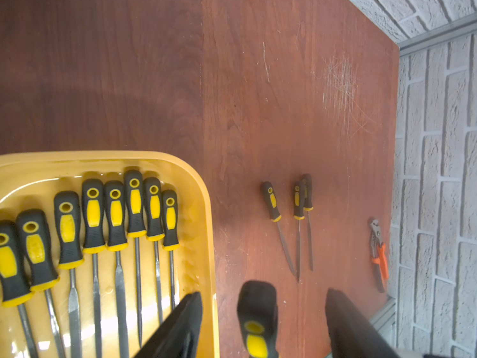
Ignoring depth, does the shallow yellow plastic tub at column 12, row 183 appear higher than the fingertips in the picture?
Yes.

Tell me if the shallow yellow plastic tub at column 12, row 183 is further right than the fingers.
No.

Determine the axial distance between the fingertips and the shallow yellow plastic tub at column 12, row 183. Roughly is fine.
Around 8 centimetres.

